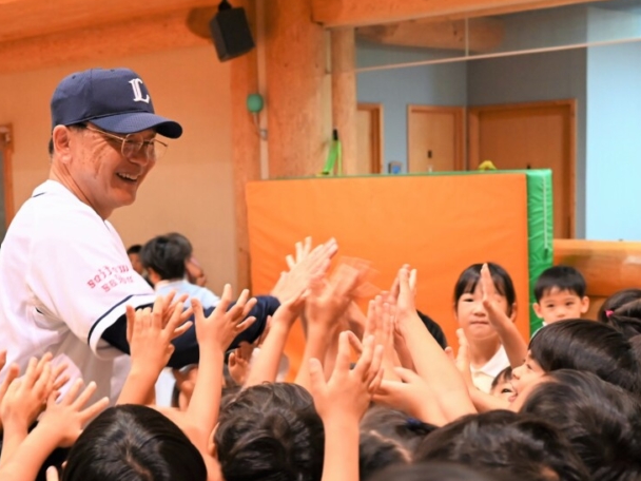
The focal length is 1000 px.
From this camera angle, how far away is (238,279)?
23.5 feet

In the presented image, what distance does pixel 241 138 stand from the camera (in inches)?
271

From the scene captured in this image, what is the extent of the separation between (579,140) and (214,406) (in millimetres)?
7844

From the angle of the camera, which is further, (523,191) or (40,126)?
(40,126)

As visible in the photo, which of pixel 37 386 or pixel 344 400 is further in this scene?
pixel 37 386

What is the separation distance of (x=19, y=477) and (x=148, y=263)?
3.76 meters

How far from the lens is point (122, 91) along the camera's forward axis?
2.14 metres

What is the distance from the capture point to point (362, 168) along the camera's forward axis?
8932mm

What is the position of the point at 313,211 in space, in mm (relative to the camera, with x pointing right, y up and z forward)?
(-43, 178, 6189)

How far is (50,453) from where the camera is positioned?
1868mm

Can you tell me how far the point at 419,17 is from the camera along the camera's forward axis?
6.24 metres

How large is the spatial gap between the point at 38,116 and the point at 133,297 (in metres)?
7.05

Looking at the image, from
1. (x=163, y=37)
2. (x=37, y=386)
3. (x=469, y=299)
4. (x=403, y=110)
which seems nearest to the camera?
(x=37, y=386)

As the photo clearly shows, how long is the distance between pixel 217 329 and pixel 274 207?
4352 millimetres

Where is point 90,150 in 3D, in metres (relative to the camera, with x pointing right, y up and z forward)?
(-0.50, 0.19, 2.15)

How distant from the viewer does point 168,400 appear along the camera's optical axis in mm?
4292

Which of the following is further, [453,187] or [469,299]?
[453,187]

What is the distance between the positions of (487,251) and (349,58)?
1.83 metres

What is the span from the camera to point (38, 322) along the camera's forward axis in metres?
2.07

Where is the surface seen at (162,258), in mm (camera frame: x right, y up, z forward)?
(-864, -101, 5457)

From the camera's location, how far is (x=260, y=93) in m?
6.78

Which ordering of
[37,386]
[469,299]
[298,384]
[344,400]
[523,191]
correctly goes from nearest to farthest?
[344,400] < [37,386] < [298,384] < [469,299] < [523,191]

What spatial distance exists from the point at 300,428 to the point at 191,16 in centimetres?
559
